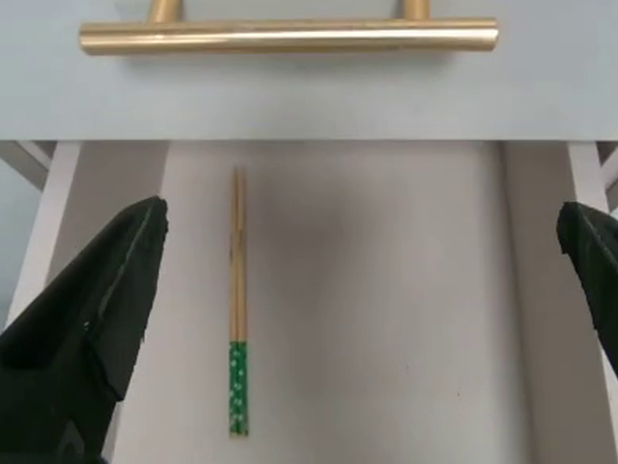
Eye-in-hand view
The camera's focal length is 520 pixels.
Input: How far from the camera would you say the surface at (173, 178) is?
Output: about 504 mm
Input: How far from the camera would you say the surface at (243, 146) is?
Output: about 526 mm
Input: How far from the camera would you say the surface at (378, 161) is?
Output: about 511 mm
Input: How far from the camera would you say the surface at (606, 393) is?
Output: about 283 mm
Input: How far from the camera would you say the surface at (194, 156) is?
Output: about 519 mm
